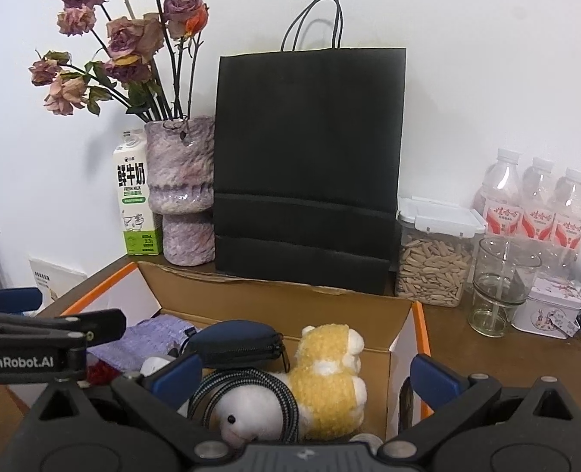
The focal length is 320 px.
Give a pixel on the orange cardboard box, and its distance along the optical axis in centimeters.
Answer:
(272, 309), 33.7 centimeters

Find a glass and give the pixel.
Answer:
(503, 292)

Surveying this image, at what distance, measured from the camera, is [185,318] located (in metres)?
0.374

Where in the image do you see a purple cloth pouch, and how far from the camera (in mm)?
(151, 335), 315 mm

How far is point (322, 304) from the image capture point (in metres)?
0.317

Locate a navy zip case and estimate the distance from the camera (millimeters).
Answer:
(238,344), 206 millimeters

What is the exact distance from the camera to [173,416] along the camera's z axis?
0.205 ft

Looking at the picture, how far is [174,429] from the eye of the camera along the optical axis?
0.057 m

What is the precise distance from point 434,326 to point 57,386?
39.5cm

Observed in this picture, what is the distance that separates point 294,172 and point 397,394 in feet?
0.953

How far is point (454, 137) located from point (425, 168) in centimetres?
7.0

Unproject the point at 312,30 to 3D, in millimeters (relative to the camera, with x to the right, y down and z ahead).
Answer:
(30, -333, 438)

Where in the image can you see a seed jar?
(434,257)

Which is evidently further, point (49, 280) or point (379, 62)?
point (49, 280)

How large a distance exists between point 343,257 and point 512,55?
416mm

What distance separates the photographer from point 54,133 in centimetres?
70.2

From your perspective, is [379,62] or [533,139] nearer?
[379,62]

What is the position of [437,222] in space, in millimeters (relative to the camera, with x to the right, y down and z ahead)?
(177, -21, 361)

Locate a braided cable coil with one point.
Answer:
[242,380]

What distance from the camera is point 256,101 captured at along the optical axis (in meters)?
0.400

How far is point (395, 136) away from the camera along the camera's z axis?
341 millimetres

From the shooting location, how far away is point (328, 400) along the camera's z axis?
0.200 metres

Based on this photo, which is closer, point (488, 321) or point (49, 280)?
point (488, 321)
